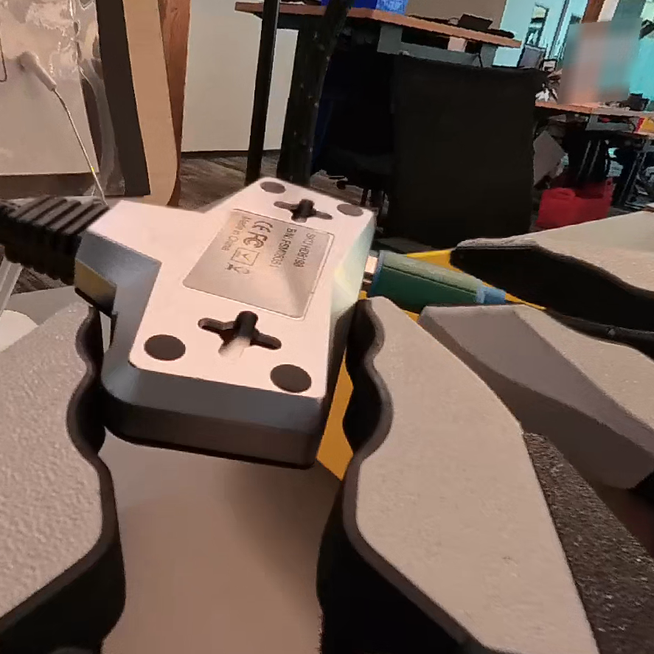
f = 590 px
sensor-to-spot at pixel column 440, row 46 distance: 2928 mm
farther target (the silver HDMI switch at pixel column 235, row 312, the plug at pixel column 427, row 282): The plug
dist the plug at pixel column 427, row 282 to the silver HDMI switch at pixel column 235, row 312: 63 mm
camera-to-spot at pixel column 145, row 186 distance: 379 mm
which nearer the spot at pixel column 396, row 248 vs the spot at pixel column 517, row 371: The spot at pixel column 517, row 371
